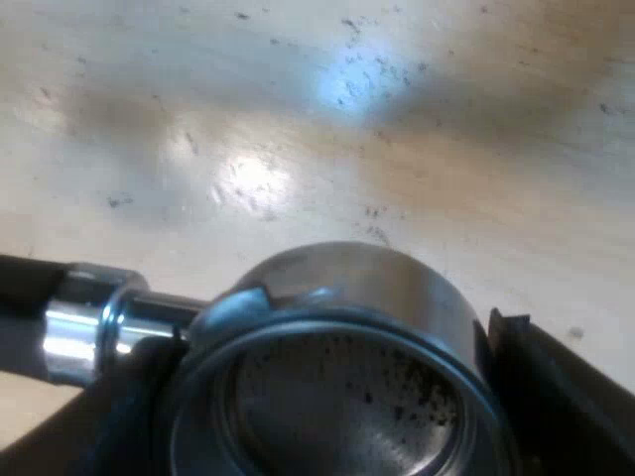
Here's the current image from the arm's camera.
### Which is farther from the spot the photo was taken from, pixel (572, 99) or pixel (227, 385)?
Pixel (572, 99).

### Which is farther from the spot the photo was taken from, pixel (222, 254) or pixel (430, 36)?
Pixel (222, 254).

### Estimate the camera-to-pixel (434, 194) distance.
255mm.

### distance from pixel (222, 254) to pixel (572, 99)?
163mm.

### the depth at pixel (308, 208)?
268mm.

